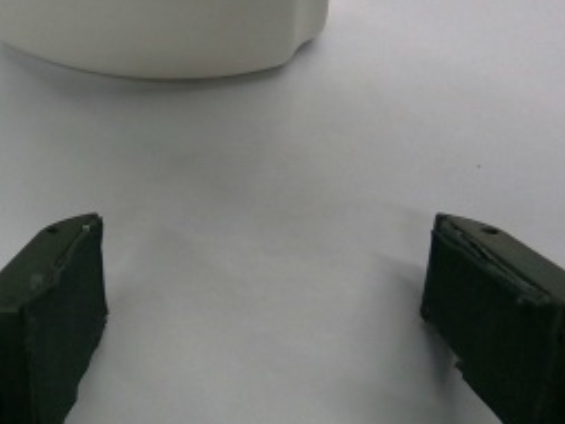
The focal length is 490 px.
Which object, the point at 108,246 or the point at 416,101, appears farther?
the point at 416,101

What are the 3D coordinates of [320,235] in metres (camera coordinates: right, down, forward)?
(0.008, 0.006, 0.116)

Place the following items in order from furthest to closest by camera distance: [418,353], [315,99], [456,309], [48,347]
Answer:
1. [315,99]
2. [418,353]
3. [456,309]
4. [48,347]

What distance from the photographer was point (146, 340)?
3.91 inches

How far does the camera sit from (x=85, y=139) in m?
0.12

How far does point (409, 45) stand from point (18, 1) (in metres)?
0.11

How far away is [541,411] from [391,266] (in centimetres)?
4.9

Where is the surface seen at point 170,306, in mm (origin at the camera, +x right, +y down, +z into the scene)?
(-24, 21, 103)

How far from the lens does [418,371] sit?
103 millimetres

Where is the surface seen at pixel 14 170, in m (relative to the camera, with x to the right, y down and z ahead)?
(-0.067, -0.010, 0.115)

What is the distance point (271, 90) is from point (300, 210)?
38 mm

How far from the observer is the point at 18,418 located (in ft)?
0.19

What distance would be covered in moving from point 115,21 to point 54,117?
31mm

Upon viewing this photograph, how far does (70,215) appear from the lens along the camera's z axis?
111 millimetres

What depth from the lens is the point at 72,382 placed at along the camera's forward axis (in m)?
0.07

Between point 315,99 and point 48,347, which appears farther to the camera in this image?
point 315,99

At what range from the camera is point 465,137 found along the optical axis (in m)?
0.13

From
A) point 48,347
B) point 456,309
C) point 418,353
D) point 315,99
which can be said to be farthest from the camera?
point 315,99

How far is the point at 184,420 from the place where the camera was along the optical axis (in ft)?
0.30

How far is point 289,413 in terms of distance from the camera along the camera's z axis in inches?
3.79

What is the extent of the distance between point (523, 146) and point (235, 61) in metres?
0.08

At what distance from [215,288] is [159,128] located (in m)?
0.05
